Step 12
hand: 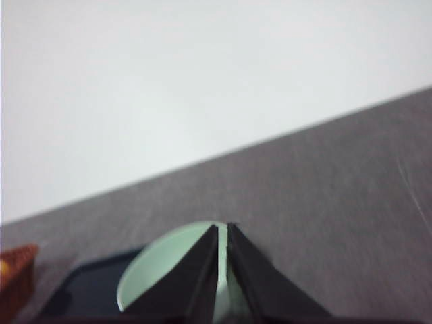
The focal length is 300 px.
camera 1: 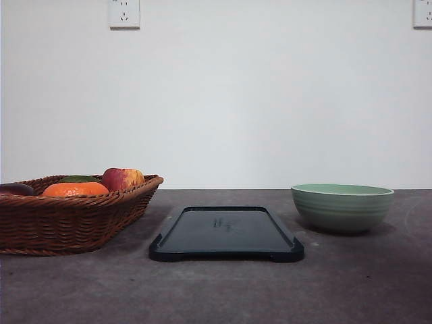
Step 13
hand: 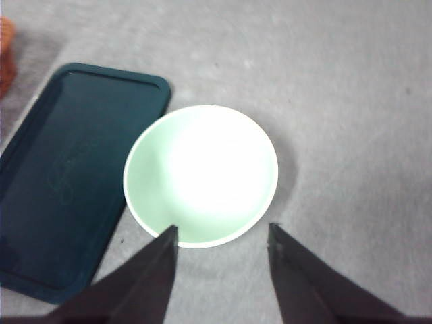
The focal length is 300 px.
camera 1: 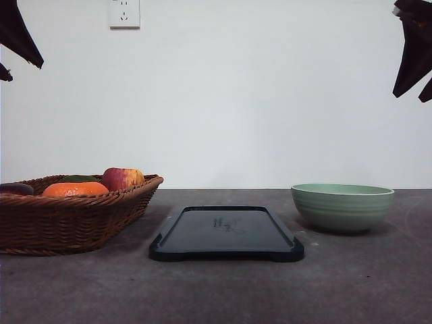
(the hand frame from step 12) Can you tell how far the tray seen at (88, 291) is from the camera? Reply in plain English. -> It's roughly 16.6 inches from the lens.
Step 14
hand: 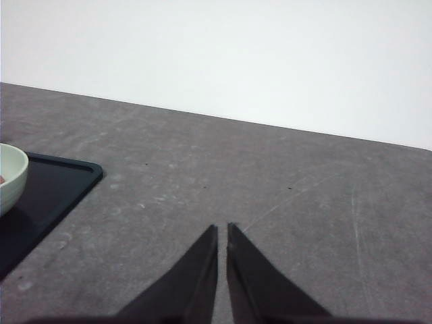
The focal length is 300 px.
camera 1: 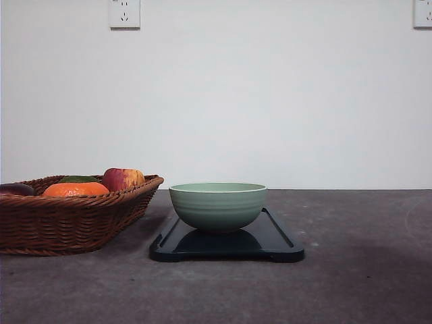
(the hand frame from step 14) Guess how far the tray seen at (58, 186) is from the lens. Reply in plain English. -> The tray seen at (58, 186) sits about 15.3 inches away.
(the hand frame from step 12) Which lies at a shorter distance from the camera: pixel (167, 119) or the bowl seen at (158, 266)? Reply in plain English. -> The nearer one is the bowl seen at (158, 266).
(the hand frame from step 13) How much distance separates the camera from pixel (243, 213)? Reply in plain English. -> 11.3 inches, roughly.
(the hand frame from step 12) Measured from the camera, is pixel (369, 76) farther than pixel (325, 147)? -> Yes
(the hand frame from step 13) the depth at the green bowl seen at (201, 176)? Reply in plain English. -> 12.9 inches from the camera.
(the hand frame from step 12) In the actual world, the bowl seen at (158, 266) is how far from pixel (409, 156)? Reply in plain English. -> Looks like 14.7 inches.
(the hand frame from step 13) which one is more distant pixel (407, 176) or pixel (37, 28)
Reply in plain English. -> Looks like pixel (37, 28).
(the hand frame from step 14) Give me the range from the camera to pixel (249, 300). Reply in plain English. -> Looks like 2.9 inches.
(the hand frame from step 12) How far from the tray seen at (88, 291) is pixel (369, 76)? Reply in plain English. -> 25.7 inches or so.
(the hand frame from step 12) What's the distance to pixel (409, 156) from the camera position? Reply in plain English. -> The depth is 17.1 inches.
